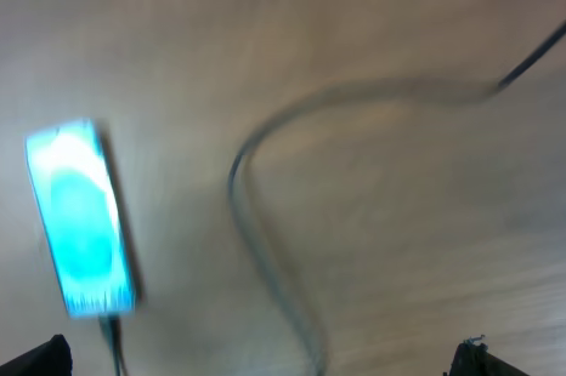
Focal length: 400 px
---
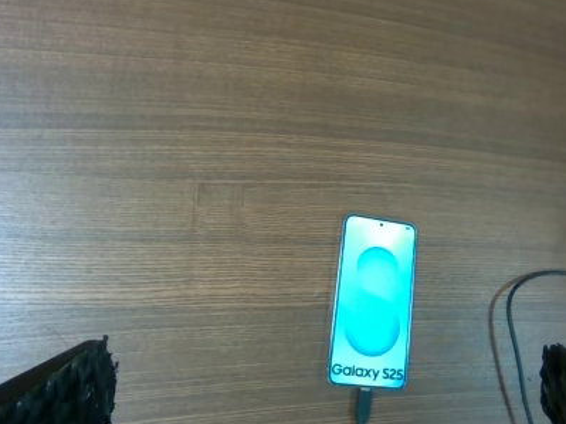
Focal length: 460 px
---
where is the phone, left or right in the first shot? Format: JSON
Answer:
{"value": "left"}
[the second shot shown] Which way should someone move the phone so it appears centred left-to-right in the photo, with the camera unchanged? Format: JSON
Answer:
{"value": "left"}
